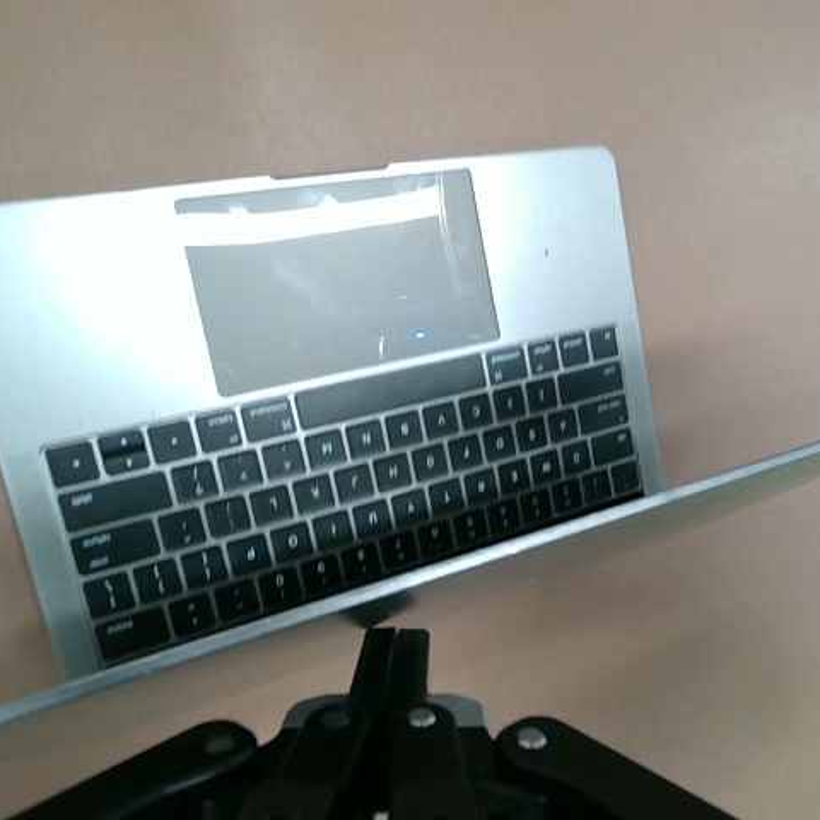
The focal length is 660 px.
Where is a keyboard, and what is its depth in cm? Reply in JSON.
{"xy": [219, 520], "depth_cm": 28.5}
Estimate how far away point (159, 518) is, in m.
0.276
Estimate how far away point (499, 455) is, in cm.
33.6
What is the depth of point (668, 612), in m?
0.389
